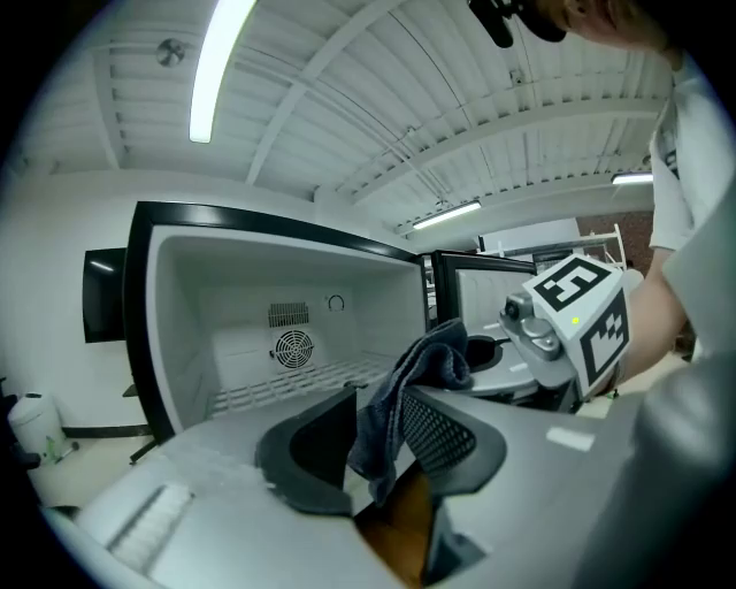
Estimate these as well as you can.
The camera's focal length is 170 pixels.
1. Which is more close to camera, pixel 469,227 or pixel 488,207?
pixel 488,207
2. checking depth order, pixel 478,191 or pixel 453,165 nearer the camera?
pixel 453,165
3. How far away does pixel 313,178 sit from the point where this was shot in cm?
207
